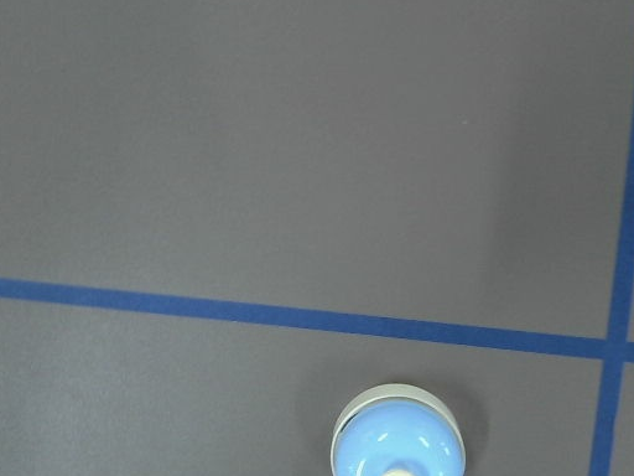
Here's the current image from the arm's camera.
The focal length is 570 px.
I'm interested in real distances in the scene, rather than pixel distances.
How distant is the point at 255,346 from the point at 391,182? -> approx. 108 millimetres
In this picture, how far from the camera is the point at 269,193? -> approx. 285 millimetres
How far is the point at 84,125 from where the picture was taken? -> approx. 291 millimetres
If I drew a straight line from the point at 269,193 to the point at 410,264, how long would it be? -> approx. 78 millimetres
